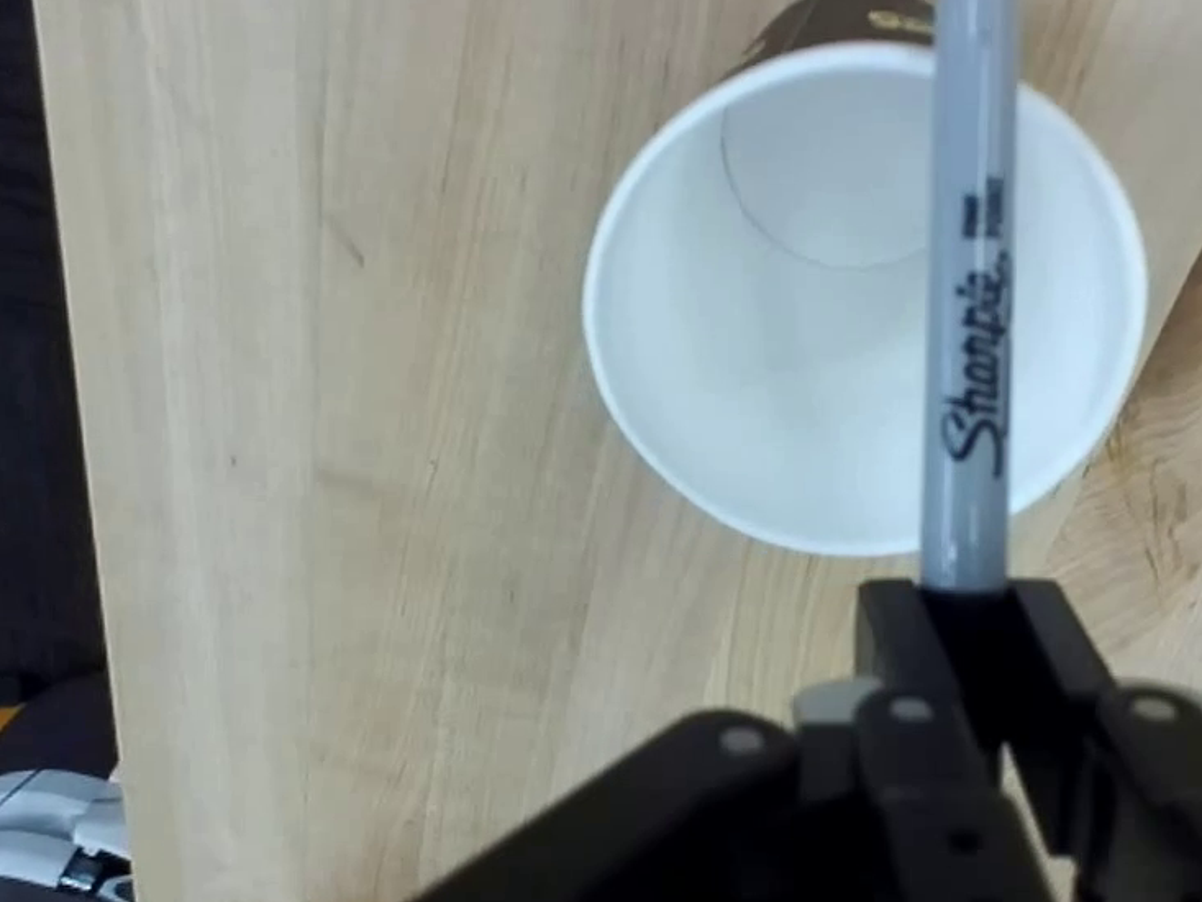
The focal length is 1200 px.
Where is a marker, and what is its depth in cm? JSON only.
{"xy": [963, 117], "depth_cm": 15.6}
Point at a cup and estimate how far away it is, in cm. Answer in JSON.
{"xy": [760, 256], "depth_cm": 28.8}
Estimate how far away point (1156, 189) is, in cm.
28.3
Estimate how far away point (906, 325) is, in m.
0.294
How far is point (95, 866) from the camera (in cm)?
143.3
